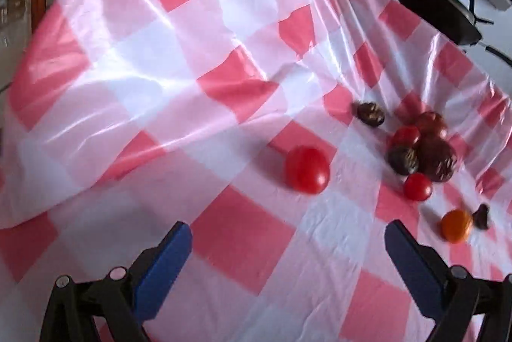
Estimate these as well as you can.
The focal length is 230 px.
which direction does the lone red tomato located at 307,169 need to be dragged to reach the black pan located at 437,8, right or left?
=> right
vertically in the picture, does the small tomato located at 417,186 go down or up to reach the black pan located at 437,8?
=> up
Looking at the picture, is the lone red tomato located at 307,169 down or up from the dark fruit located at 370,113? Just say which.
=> down
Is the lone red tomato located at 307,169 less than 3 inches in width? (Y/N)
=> Y
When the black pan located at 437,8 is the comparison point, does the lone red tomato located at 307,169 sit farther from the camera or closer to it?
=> closer
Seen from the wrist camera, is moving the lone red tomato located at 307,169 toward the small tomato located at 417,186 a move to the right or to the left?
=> right
